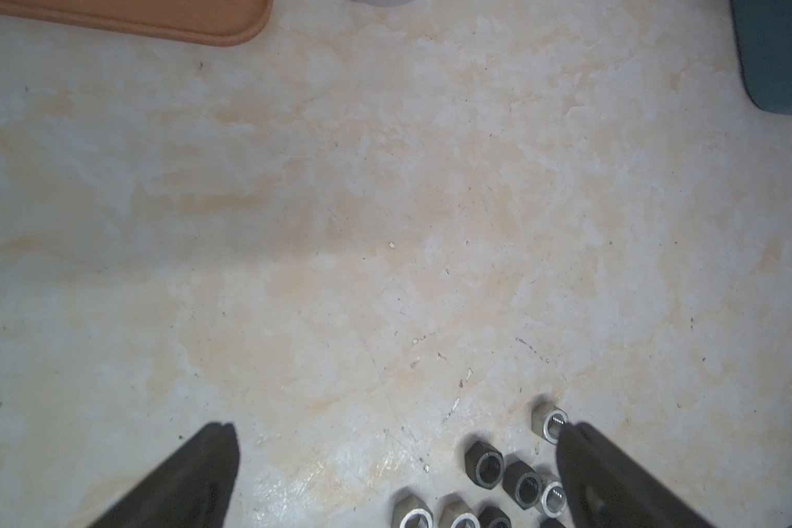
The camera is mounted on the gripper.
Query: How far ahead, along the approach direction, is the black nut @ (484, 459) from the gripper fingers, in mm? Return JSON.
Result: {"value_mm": 88}
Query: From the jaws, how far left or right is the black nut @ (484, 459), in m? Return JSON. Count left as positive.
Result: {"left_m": -0.07}
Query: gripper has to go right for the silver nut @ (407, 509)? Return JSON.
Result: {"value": true}
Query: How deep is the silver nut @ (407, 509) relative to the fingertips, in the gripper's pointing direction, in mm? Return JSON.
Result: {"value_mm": 62}
